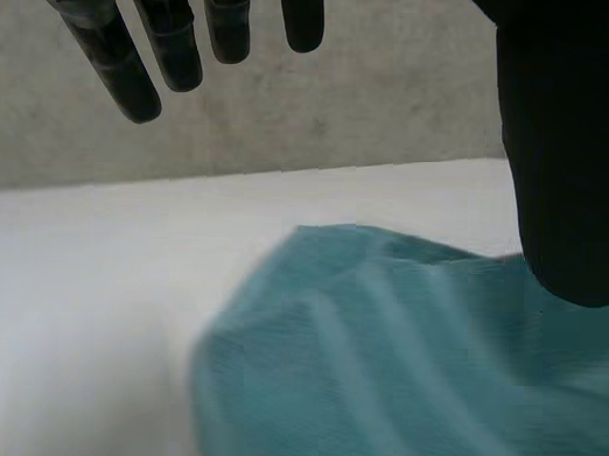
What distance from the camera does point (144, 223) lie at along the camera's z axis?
540mm

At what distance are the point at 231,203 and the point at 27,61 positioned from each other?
31.1cm

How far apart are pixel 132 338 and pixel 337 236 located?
193mm

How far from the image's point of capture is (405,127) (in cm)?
85.4

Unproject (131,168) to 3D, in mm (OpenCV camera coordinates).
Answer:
(-254, -88, 680)

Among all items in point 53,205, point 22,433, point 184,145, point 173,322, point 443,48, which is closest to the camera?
point 22,433

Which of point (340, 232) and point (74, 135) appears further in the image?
point (74, 135)

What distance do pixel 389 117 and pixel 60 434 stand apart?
0.721 metres

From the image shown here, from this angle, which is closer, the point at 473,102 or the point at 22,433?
the point at 22,433

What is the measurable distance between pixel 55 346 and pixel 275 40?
546mm

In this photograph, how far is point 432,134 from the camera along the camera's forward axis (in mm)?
887

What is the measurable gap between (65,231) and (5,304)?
0.506 ft

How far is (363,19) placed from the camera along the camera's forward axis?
2.444ft

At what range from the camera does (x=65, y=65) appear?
1.975ft

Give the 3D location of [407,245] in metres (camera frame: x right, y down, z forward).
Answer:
(0.090, 0.015, 0.397)

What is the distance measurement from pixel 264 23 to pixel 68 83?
0.943 feet

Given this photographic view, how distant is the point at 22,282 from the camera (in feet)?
1.307

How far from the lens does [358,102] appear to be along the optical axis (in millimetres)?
796

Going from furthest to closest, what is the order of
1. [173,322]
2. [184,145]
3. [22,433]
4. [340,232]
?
1. [184,145]
2. [340,232]
3. [173,322]
4. [22,433]

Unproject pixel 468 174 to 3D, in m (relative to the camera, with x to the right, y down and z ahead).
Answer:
(0.306, -0.100, 0.842)

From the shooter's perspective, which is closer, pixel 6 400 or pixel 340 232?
pixel 6 400

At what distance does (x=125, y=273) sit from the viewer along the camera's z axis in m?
0.424

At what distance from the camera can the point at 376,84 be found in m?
0.798
